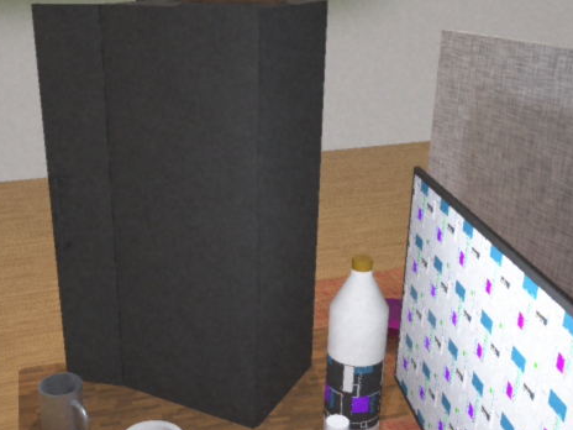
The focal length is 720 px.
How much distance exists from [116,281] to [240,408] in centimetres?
29.8

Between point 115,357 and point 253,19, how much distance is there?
25.36 inches

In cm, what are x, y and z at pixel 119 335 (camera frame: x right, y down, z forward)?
(-29.3, 21.1, 124.5)

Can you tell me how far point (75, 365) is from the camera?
1.281 metres

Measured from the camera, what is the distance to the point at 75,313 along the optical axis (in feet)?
4.084

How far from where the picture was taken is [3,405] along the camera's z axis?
8.649 ft

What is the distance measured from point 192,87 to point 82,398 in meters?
0.514

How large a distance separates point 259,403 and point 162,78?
540 millimetres

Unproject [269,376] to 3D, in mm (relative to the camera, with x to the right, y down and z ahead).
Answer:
(-28, 268, 1198)

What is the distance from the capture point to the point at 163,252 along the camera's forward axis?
45.42 inches

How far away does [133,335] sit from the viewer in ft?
4.057

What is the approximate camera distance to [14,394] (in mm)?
2709

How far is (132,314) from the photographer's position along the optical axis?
1.223 meters

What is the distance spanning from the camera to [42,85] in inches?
44.00

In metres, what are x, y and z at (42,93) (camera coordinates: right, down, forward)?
(-0.385, -0.192, 1.122)

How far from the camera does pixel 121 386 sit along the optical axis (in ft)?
4.197

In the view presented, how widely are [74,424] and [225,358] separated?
259 millimetres
